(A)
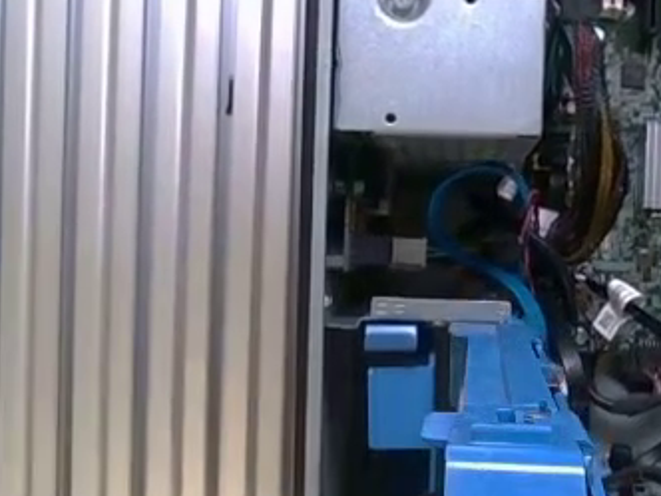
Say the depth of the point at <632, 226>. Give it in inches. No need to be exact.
~14 in.
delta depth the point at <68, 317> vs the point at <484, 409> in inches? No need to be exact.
~11 in.
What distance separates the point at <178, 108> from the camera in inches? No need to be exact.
~17 in.
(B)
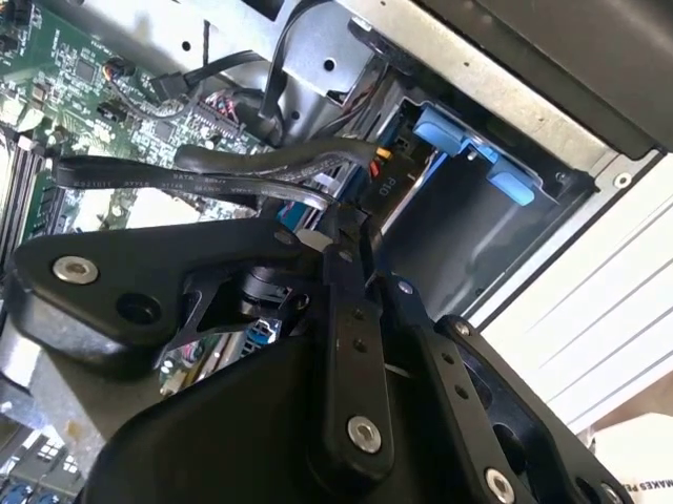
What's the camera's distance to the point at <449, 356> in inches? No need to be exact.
~4 in.
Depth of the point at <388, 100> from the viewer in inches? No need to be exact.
~6 in.
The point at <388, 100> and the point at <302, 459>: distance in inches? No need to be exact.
~5 in.
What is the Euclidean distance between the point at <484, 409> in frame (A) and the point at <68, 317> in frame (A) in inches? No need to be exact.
~13 in.
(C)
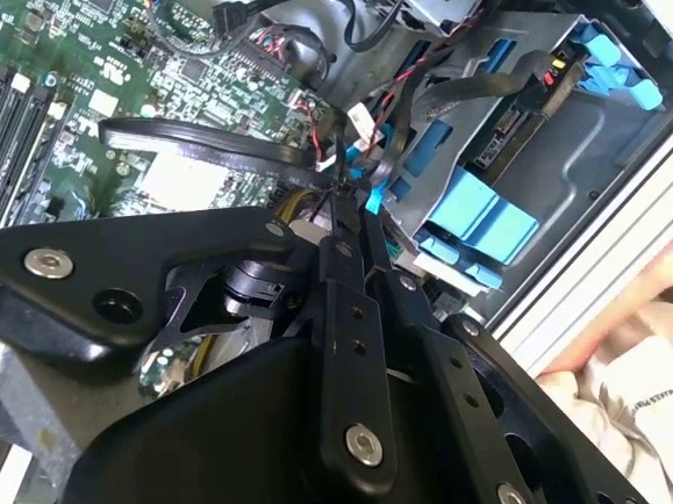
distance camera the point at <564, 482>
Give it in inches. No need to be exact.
~3 in.
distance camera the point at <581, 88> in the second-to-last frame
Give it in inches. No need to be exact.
~5 in.
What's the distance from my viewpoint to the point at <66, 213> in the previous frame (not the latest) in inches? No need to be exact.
~13 in.
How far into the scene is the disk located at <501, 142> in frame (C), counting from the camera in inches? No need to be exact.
~8 in.
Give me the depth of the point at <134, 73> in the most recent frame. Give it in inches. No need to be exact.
~10 in.
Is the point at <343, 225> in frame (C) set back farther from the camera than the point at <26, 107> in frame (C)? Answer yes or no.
No.
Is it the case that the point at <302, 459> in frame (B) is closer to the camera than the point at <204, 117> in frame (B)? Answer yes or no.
Yes.
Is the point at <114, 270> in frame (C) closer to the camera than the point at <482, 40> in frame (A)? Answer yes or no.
Yes.
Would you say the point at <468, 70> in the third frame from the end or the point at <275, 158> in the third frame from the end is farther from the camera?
The point at <275, 158> in the third frame from the end.
